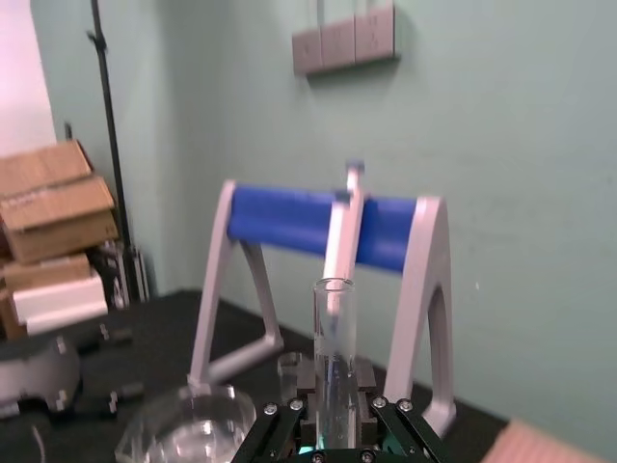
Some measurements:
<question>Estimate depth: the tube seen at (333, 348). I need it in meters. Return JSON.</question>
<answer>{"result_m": 0.152}</answer>
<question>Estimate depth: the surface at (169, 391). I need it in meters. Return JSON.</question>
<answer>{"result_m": 0.522}</answer>
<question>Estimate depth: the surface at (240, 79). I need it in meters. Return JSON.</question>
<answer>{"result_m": 1.066}</answer>
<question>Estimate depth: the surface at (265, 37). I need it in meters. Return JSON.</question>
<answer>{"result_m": 0.969}</answer>
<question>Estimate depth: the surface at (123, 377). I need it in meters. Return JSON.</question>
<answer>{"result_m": 0.556}</answer>
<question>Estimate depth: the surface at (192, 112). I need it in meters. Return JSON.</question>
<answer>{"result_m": 1.258}</answer>
